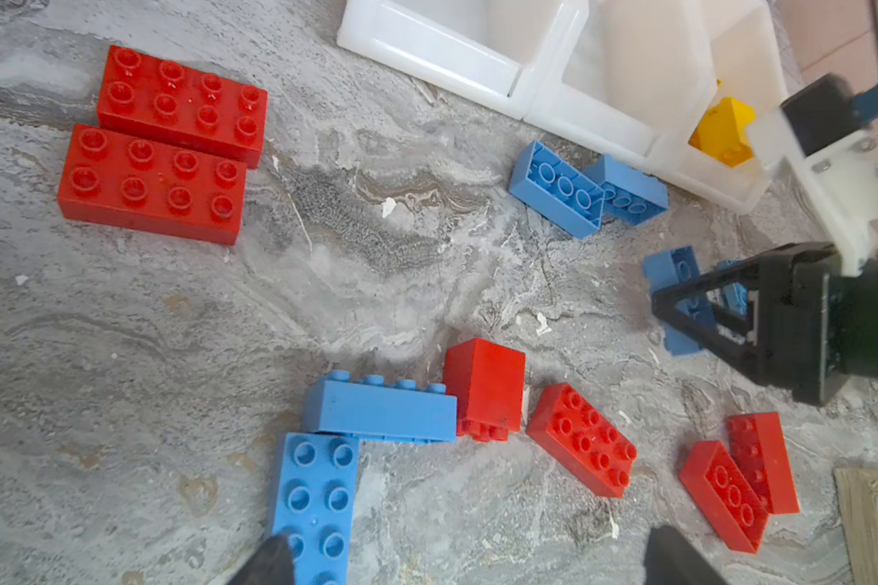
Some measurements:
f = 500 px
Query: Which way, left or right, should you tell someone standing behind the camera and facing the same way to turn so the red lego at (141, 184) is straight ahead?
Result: left
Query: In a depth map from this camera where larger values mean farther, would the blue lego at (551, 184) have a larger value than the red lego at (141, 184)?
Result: yes
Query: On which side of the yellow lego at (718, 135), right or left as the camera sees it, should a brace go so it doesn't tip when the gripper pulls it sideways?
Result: left
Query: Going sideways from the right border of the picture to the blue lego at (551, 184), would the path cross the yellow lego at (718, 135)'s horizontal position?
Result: yes
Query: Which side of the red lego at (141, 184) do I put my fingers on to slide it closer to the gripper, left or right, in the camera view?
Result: left
